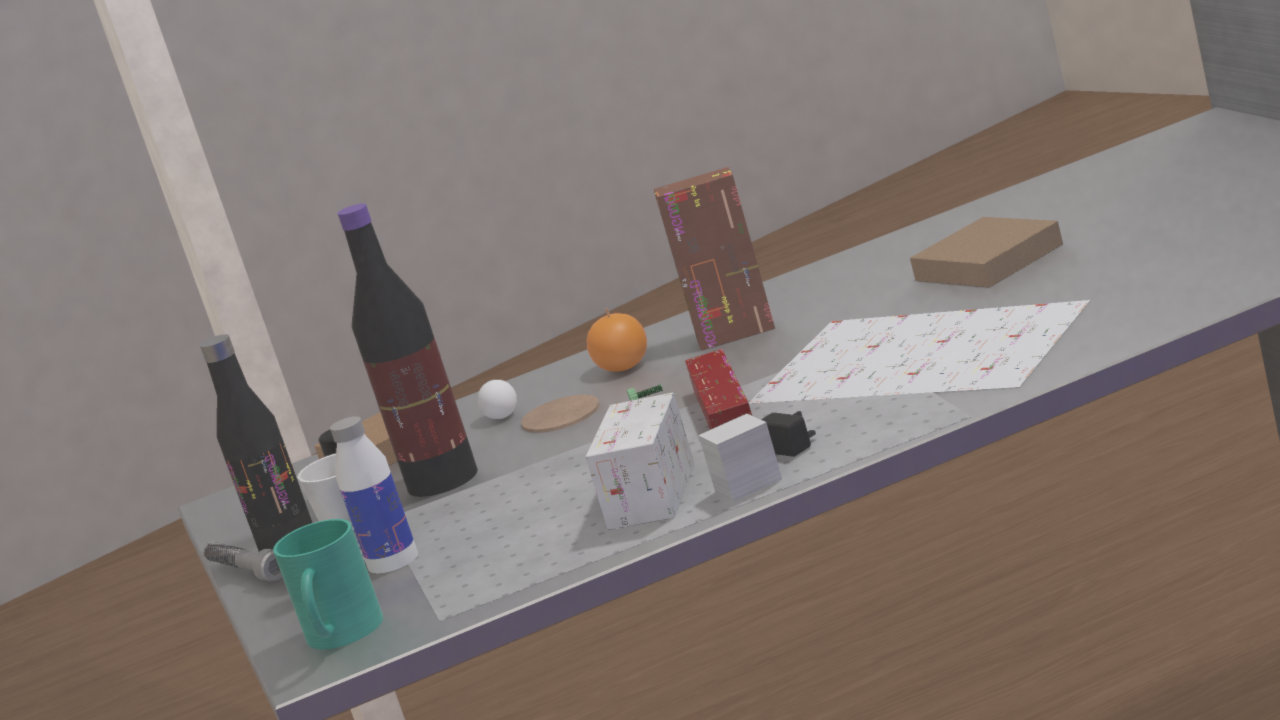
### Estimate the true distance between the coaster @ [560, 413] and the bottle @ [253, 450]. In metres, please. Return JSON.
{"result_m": 0.36}

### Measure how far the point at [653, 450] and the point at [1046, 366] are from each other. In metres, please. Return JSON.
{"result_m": 0.40}

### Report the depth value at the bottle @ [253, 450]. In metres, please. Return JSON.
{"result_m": 2.22}

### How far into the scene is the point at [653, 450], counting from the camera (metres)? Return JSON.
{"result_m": 2.06}

